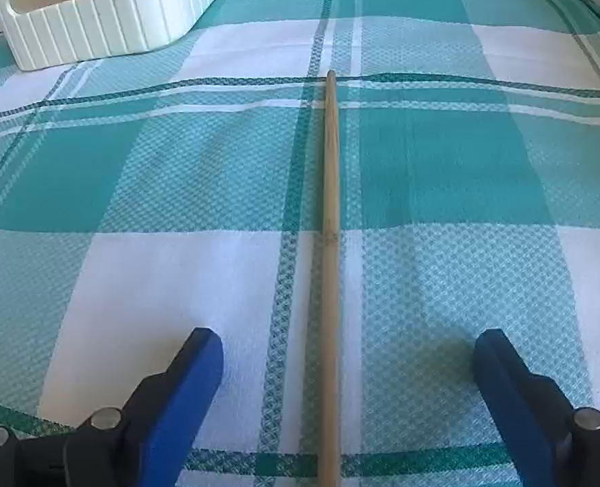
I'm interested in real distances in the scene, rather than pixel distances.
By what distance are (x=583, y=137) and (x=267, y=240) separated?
151 mm

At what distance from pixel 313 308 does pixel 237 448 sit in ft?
0.157

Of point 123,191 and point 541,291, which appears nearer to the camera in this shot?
point 541,291

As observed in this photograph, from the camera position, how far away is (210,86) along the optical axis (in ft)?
0.658

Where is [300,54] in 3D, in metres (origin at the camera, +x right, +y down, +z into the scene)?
(-0.002, -0.103, 0.213)

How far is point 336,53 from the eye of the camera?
211mm

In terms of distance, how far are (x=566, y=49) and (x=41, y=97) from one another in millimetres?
337

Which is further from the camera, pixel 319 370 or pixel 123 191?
pixel 123 191

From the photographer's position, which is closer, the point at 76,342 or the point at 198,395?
the point at 198,395

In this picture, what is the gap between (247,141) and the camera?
17.3cm

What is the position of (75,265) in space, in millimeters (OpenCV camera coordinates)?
(-86, 9, 143)

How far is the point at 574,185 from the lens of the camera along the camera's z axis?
143 mm

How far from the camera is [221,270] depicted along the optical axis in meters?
0.137

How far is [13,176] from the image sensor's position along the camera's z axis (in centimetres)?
17.7

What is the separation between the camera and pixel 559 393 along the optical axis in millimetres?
75

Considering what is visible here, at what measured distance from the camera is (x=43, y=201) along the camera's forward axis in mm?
165

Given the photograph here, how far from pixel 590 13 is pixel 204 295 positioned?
0.322 meters

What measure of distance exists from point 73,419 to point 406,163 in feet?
0.494

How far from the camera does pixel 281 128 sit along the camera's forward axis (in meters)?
0.177

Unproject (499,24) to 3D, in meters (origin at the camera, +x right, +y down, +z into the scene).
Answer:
(0.129, -0.144, 0.226)

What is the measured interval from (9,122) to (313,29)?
0.662ft

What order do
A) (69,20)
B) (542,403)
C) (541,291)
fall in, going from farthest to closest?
(69,20)
(541,291)
(542,403)

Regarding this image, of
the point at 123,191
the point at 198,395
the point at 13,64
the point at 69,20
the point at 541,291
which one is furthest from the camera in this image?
the point at 13,64
